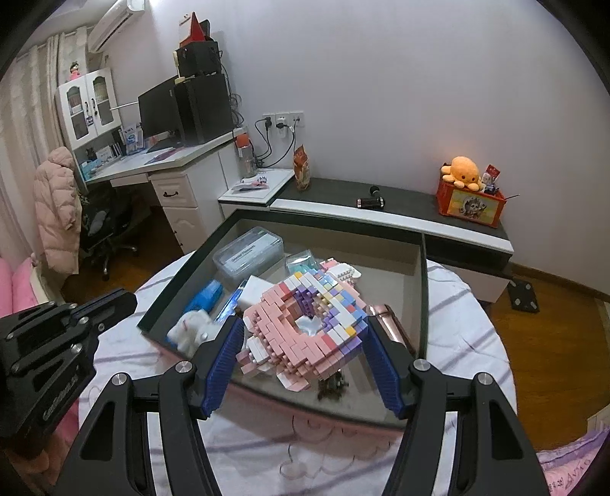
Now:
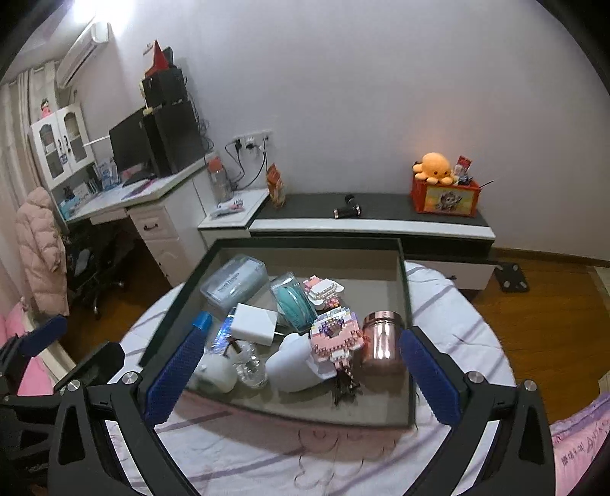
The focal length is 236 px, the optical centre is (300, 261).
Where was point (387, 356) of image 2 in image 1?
hidden
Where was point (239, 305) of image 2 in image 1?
[251, 278]
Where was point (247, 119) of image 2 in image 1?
[280, 99]
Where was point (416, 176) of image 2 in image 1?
[444, 177]
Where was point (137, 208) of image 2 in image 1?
[159, 173]
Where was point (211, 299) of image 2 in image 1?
[223, 269]
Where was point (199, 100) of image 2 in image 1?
[233, 74]
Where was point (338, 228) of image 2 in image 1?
[359, 218]
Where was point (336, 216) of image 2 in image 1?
[359, 206]
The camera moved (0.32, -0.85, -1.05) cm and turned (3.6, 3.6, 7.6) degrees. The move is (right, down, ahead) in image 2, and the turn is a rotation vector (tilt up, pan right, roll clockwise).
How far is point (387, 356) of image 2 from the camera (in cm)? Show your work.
Match in image 1: hidden, so can't triangulate
Estimated depth: about 19.0 cm
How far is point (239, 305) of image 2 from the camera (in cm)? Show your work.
Match in image 1: (251, 278)
Lens distortion: small
Without the rotation = (251, 278) rotated by (-3.6, -3.6, -7.6) degrees = (239, 301)
Disparity in y = 301 - 305 = -4 px, too small to triangulate
Estimated depth: about 26.9 cm
